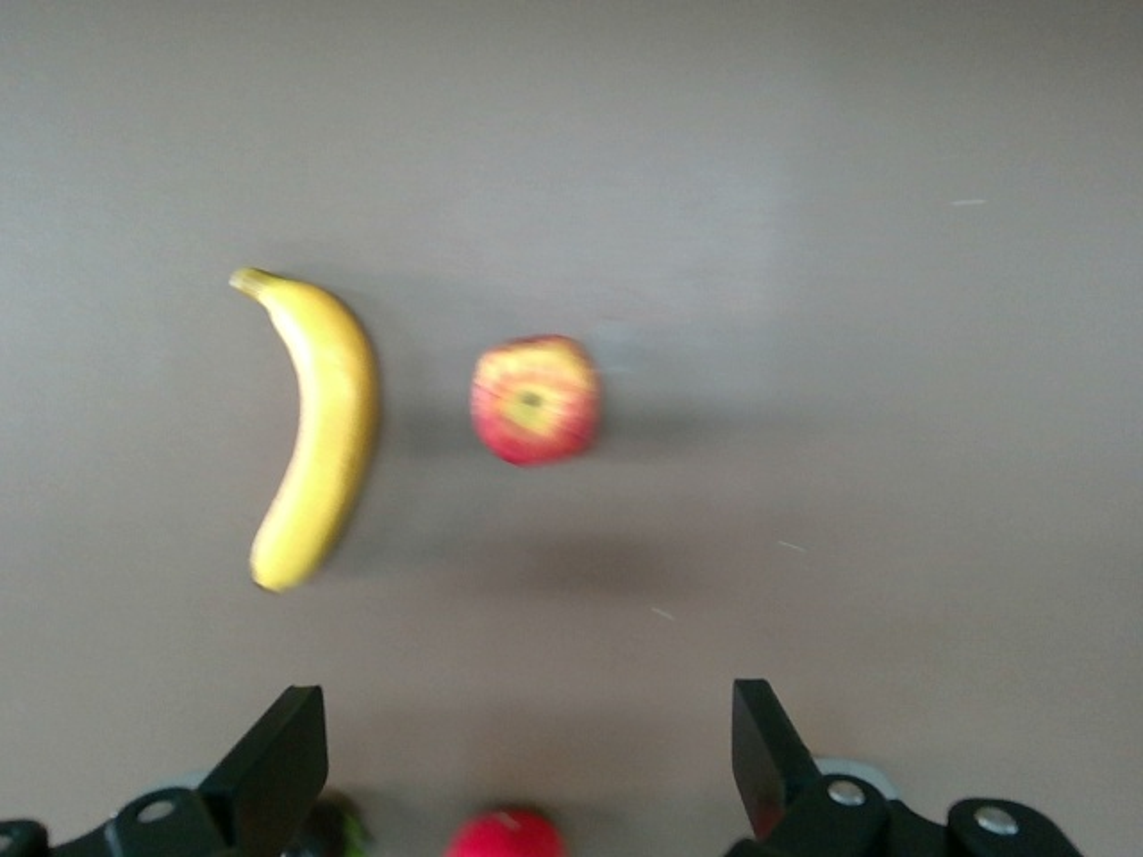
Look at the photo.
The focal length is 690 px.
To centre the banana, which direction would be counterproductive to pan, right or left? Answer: right
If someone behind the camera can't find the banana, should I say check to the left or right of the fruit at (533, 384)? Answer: left
